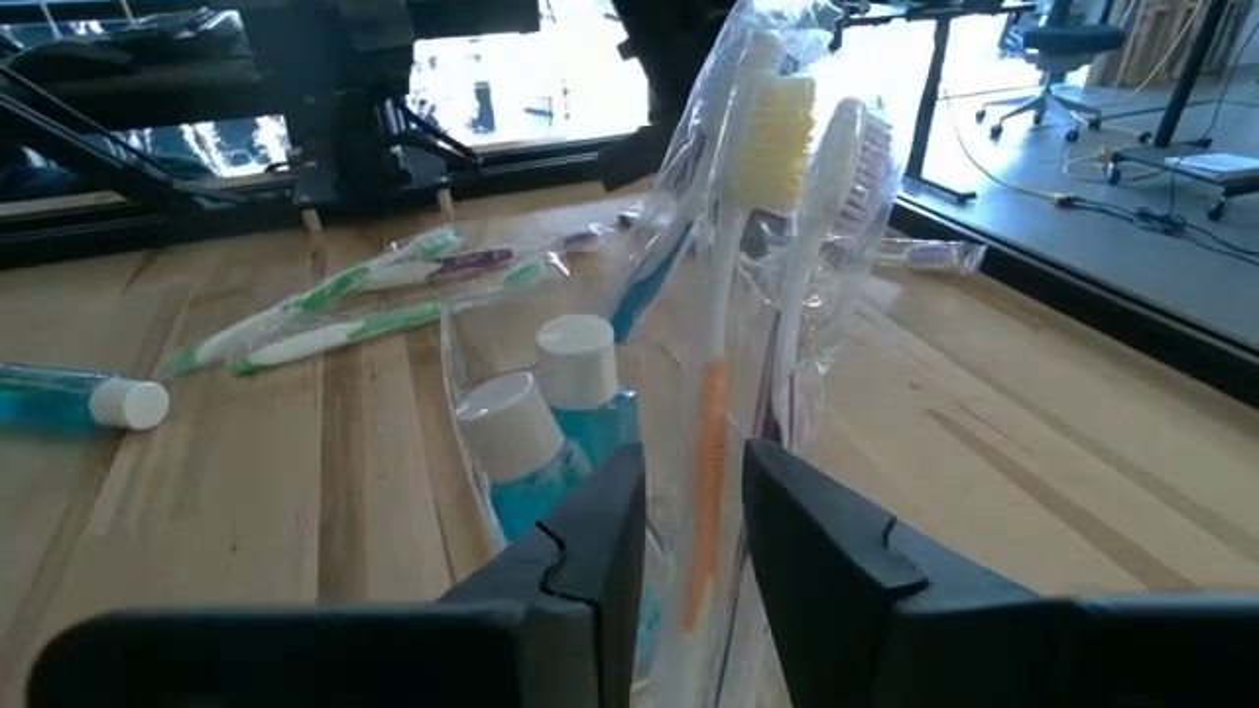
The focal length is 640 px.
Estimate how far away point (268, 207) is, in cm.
51.8
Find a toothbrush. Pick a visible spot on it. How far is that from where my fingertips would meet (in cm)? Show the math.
Where the fingertips would meet: at (702, 462), depth ≈ 10.9 cm
Toothbrush: at (429, 244), depth ≈ 43.8 cm
Ahead = object depth - fingertip depth = 43.8 - 10.9 = 32.9 cm
Right of the fingertips ≈ -15.6 cm
Down from the fingertips ≈ -9.4 cm
Distance = √(ahead² + right² + down²) = √(32.9² + (-15.6)² + (-9.4)²) = 37.6 cm
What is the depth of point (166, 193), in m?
0.489
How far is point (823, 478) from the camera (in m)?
0.087
